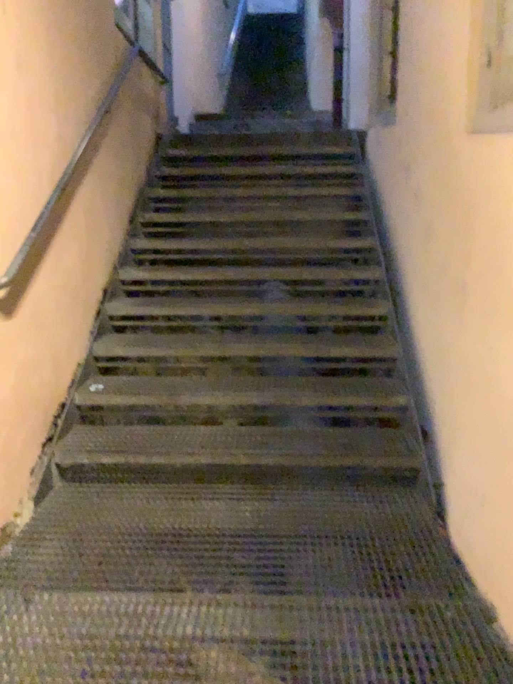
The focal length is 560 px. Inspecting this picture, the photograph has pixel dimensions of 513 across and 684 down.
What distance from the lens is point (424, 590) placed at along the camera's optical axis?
71.4 inches

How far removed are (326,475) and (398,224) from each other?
172 centimetres

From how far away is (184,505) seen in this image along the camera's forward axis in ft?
7.67

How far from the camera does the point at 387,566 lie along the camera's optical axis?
193cm

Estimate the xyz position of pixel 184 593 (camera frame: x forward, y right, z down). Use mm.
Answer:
(1808, -228, 831)

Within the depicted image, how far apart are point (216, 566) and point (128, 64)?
3501mm

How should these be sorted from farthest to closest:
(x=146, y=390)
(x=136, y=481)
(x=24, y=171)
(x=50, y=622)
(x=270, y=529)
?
(x=146, y=390) → (x=136, y=481) → (x=24, y=171) → (x=270, y=529) → (x=50, y=622)

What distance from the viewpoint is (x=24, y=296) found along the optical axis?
2322mm

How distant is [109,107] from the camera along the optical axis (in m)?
3.53

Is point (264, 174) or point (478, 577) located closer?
point (478, 577)

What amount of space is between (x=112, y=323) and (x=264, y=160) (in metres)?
2.15

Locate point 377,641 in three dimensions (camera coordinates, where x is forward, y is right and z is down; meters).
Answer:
(1.61, 0.35, 0.88)

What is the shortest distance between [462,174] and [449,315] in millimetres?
605

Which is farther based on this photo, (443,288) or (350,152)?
(350,152)

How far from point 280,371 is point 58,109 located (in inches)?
70.8

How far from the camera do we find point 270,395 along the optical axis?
2730 mm

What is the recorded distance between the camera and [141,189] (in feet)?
14.1

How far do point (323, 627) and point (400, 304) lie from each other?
2158 millimetres

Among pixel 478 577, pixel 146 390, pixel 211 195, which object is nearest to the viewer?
pixel 478 577

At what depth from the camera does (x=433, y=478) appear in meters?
2.46

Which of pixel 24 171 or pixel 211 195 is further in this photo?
pixel 211 195

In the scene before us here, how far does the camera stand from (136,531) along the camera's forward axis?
2.15 m

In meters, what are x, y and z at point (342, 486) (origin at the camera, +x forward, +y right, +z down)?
(2.45, 0.38, 0.66)
